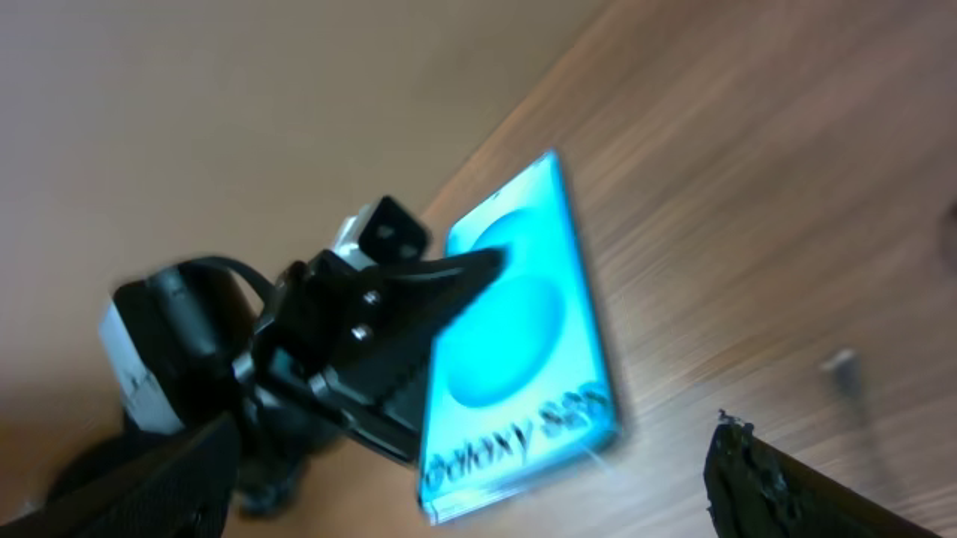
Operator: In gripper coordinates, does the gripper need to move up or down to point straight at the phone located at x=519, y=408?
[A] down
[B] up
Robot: A
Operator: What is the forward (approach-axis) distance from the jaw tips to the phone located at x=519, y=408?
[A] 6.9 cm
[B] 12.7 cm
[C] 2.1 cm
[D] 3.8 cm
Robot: D
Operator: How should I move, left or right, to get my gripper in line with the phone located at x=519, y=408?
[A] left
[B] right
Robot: B
